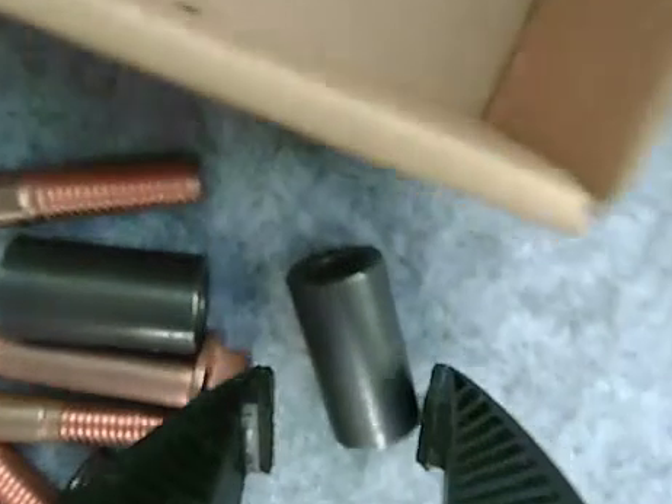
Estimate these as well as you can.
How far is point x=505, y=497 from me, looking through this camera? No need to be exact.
0.09 m.
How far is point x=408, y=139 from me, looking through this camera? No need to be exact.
0.07 m.
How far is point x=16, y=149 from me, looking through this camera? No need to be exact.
0.12 m.
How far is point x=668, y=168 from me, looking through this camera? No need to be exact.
0.12 m.
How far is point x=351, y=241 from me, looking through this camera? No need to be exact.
0.12 m.
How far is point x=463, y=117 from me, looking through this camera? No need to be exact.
0.12 m.
